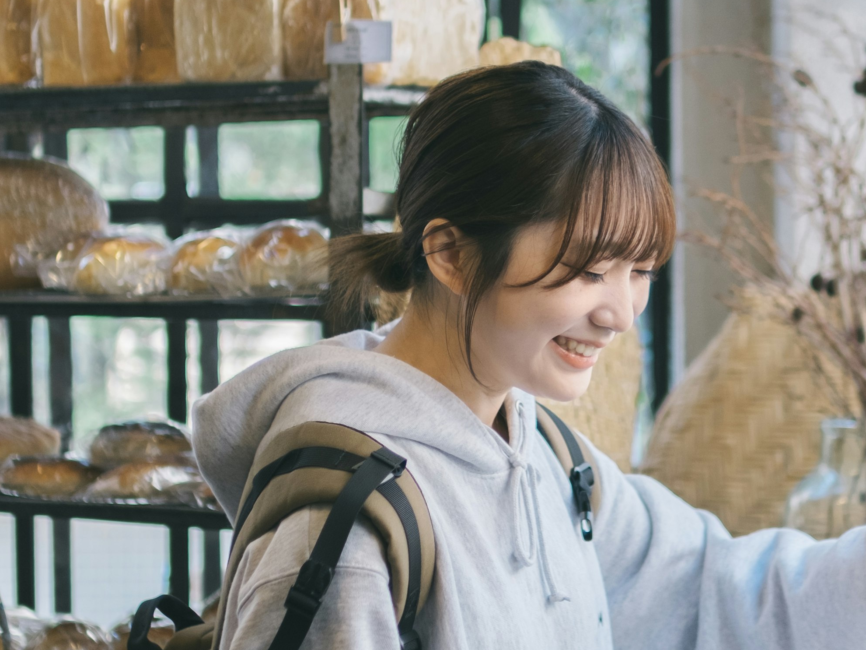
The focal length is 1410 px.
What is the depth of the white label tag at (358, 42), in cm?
197.1
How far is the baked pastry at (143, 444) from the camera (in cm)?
233.4
